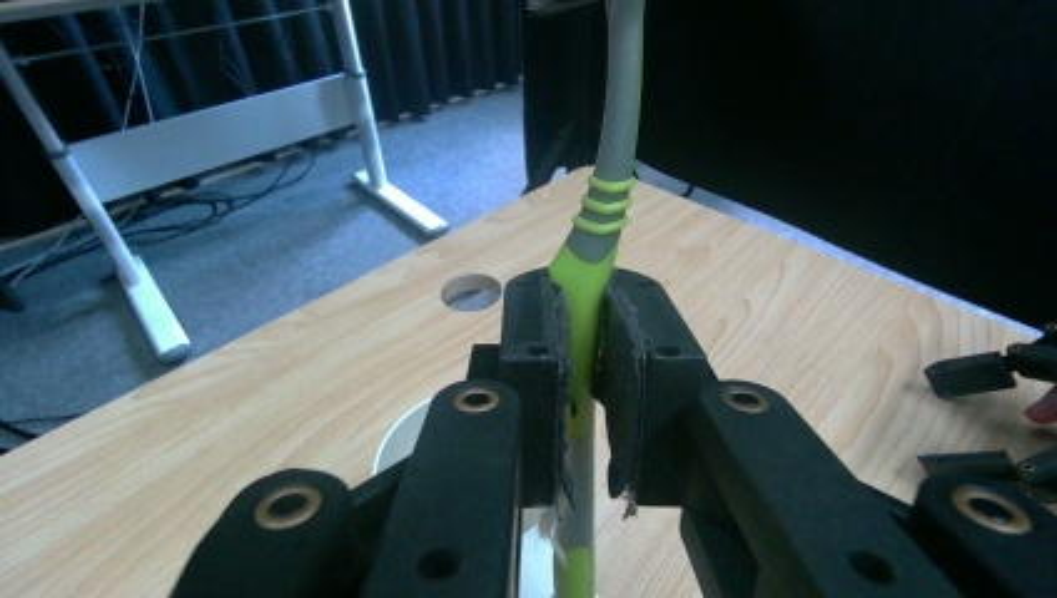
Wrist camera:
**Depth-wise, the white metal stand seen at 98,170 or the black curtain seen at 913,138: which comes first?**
the black curtain

